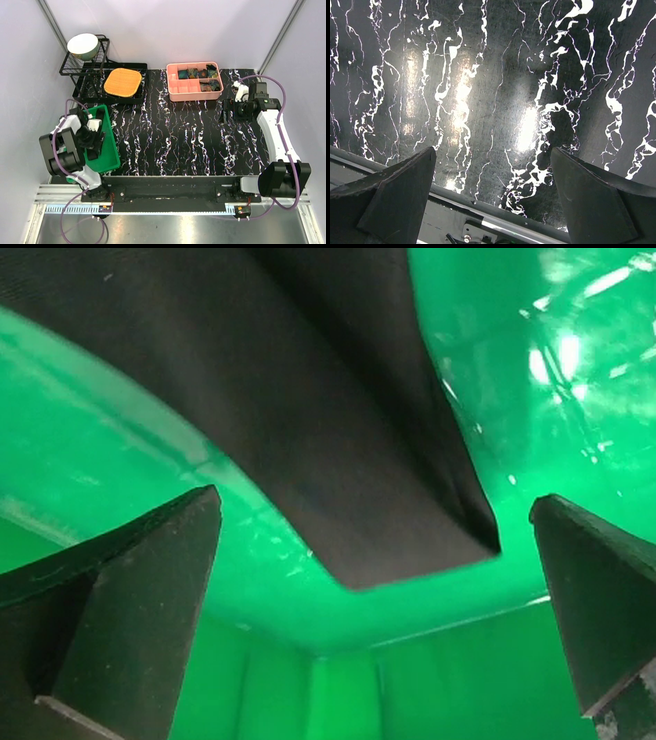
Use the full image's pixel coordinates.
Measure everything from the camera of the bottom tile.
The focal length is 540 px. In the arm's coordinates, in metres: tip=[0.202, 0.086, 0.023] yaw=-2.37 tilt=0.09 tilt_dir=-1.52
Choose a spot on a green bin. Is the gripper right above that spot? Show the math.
Green bin: pixel (606, 305)
Spot straight below the gripper: (380, 504)
Gap right in the image ~ 0.050 m
Gap up in the image ~ 0.057 m
Image right, in the arm's axes = (cos(yaw), sin(yaw)) = (cos(-2.37), sin(-2.37)) = (-0.717, -0.697)
Image up, in the arm's axes = (-sin(yaw), cos(yaw)) = (0.697, -0.717)
Move = gap right * image right + gap up * image up = 0.050 * (-0.717, -0.697) + 0.057 * (0.697, -0.717) = (0.004, -0.076) m
Target = tip + move = (0.202, 0.086) + (0.004, -0.076) = (0.206, 0.010) m
Distance to move = sqrt(0.004**2 + (-0.076)**2) = 0.076 m
Lined up (within 0.02 m)? 0.076 >= 0.02, so no
